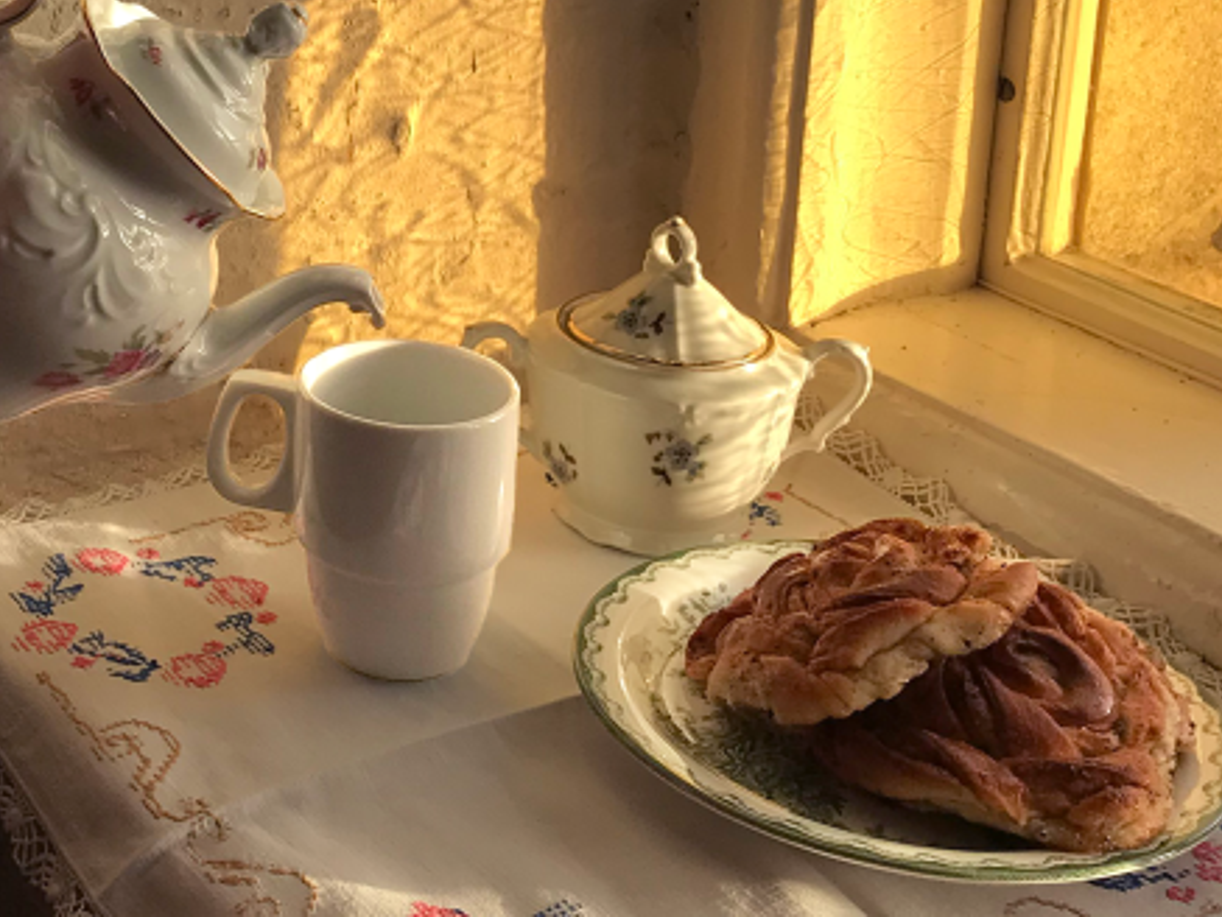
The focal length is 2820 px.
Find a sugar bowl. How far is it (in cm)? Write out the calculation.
Position in the image: (664, 403)
Edges: (465, 345), (862, 401)
Size in the image = sqrt((862 - 465)^2 + (401 - 345)^2) = 401 px
True size: about 14.8 cm
Distance = focal length * true size / size in the image = 2820 * 14.8 / 401 = 104.1 cm
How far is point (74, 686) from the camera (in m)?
0.975
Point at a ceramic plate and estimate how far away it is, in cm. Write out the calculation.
Position in the image: (787, 773)
Edges: (574, 655), (1167, 856)
Size in the image = sqrt((1167 - 574)^2 + (856 - 655)^2) = 626 px
True size: about 20.3 cm
Distance = focal length * true size / size in the image = 2820 * 20.3 / 626 = 91.4 cm
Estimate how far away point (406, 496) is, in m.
0.940
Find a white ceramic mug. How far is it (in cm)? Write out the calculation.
Position in the image: (390, 496)
Edges: (356, 345), (429, 677)
Size in the image = sqrt((429 - 356)^2 + (677 - 345)^2) = 340 px
True size: about 11.5 cm
Distance = focal length * true size / size in the image = 2820 * 11.5 / 340 = 95.4 cm
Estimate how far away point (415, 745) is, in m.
0.942
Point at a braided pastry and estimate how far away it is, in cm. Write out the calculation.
Position in the image: (1030, 733)
Edges: (812, 745), (1189, 725)
Size in the image = sqrt((1189 - 812)^2 + (745 - 725)^2) = 378 px
True size: about 11.7 cm
Distance = focal length * true size / size in the image = 2820 * 11.7 / 378 = 87.3 cm
